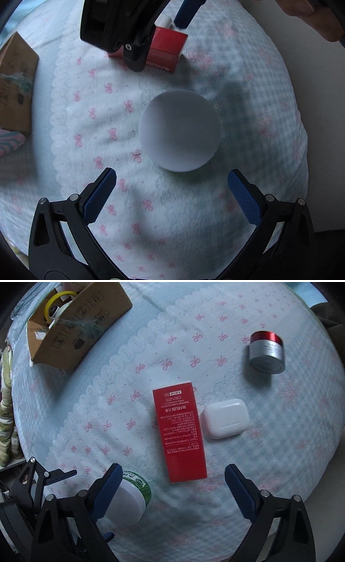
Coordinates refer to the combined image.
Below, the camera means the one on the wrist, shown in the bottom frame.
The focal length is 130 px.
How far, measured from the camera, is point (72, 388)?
16.9 centimetres

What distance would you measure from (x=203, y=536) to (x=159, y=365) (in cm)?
28.3

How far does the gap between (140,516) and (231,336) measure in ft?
0.866

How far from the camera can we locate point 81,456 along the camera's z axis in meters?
0.178

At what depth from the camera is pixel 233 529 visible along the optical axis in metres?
0.167

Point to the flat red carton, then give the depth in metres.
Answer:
(179,433), 0.125 metres

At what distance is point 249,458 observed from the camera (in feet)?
0.508

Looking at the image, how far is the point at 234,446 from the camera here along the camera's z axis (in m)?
0.156

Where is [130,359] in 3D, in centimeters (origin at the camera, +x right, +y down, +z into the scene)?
(-5.9, -9.6, 15.8)

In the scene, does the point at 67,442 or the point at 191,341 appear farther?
the point at 67,442

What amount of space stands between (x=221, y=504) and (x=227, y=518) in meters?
0.036

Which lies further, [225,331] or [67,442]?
[67,442]

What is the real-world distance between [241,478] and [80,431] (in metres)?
0.221

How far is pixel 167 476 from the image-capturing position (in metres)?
0.169

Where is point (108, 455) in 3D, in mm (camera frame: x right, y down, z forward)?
(-95, 38, 174)

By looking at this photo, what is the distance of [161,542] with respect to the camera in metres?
0.180

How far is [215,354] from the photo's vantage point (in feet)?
0.477

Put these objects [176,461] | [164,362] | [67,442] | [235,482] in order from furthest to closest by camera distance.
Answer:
1. [67,442]
2. [164,362]
3. [176,461]
4. [235,482]
